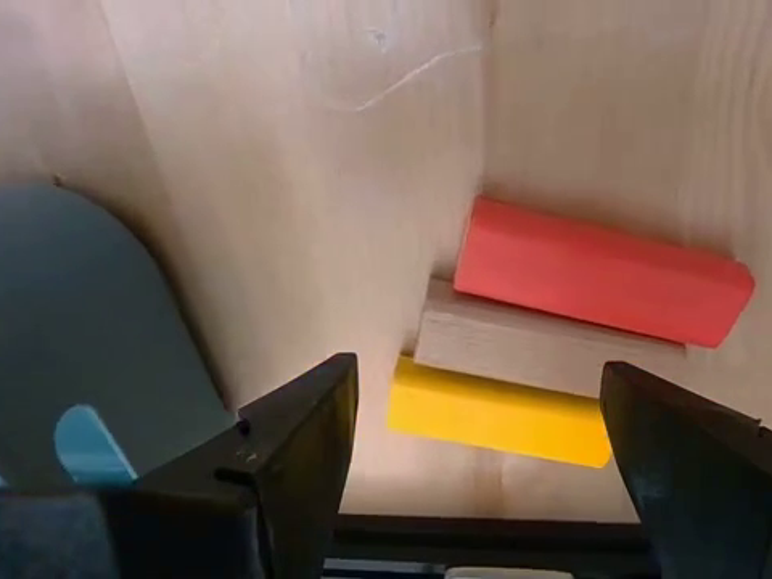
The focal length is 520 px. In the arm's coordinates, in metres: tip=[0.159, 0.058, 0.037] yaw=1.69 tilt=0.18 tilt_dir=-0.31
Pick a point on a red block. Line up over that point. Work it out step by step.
Red block: pixel (568, 267)
Spot straight below the gripper: (494, 295)
Offset right in the image ≈ 0.018 m
Offset up in the image ≈ 0.009 m
Image right, in the arm's axes = (cos(yaw), sin(yaw)) = (cos(1.69), sin(1.69)) = (-0.119, 0.993)
Image up, in the arm's axes = (-sin(yaw), cos(yaw)) = (-0.993, -0.119)
Move = offset right * image right + offset up * image up = 0.018 * (-0.119, 0.993) + 0.009 * (-0.993, -0.119) = (-0.011, 0.017) m
Target = tip + move = (0.159, 0.058) + (-0.011, 0.017) = (0.148, 0.075) m
Distance to move = sqrt((-0.011)^2 + 0.017^2) = 0.02025 m
Lined up already (within 0.02 m)? 0.02025 >= 0.02, so no
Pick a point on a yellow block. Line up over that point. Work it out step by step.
Yellow block: pixel (454, 407)
Spot straight below the gripper: (494, 295)
Offset right in the image ≈ -0.011 m
Offset up in the image ≈ -0.043 m
Image right, in the arm's axes = (cos(yaw), sin(yaw)) = (cos(1.69), sin(1.69)) = (-0.119, 0.993)
Image up, in the arm's axes = (-sin(yaw), cos(yaw)) = (-0.993, -0.119)
Move = offset right * image right + offset up * image up = -0.011 * (-0.119, 0.993) + (-0.043) * (-0.993, -0.119) = (0.044, -0.006) m
Target = tip + move = (0.159, 0.058) + (0.044, -0.006) = (0.203, 0.052) m
Distance to move = sqrt(0.044^2 + (-0.006)^2) = 0.044 m
Lined up already (within 0.02 m)? 0.044 >= 0.02, so no
